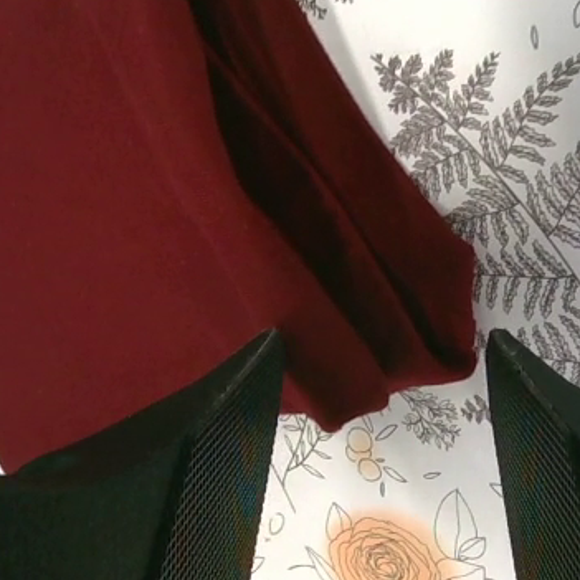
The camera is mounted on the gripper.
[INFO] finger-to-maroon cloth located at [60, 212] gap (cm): 14.6
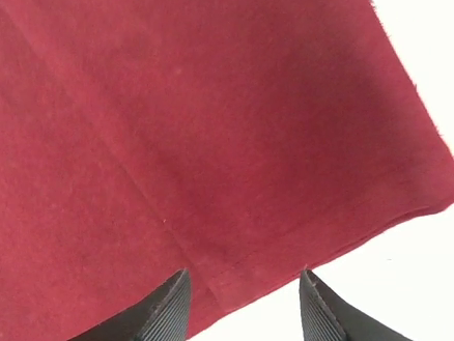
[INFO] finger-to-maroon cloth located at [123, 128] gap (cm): 9.9
